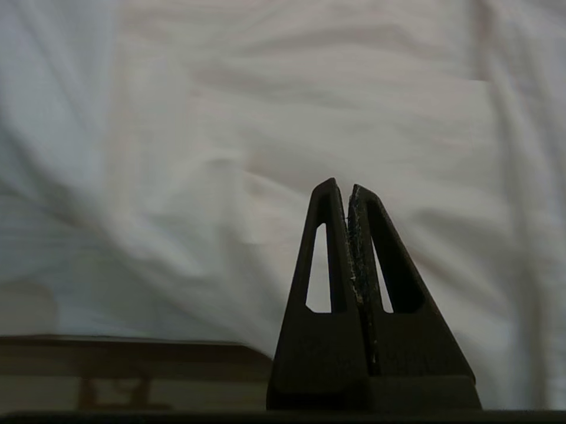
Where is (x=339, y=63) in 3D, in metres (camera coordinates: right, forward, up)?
(0.049, 0.326, 0.128)

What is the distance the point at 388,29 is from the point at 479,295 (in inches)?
10.09

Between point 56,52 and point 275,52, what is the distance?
163 millimetres

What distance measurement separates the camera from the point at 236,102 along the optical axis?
1.053ft

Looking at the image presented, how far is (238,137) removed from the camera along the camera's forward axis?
0.962ft

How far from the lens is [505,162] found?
282 mm

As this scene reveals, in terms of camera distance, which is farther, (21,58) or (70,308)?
(70,308)

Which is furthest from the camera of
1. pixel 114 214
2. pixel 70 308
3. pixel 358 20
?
pixel 70 308

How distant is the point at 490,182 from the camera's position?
281mm

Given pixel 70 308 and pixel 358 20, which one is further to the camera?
pixel 70 308

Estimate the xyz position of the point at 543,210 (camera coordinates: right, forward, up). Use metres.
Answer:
(0.192, 0.263, 0.001)

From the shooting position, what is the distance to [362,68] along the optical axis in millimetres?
322

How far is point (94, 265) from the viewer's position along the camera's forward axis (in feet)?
1.390

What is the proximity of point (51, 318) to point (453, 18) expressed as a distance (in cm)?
58.5

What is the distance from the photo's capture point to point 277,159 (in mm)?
290

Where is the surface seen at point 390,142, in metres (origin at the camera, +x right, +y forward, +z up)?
(0.082, 0.283, 0.052)

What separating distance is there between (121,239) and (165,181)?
0.146ft

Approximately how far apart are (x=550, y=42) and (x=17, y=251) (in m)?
0.549

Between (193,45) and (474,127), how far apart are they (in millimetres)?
275

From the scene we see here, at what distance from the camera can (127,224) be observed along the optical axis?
0.784ft

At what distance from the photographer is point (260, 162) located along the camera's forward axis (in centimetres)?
29.1

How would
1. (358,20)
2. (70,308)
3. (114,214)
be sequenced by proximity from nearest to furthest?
(114,214)
(358,20)
(70,308)

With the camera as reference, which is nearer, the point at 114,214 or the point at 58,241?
the point at 114,214
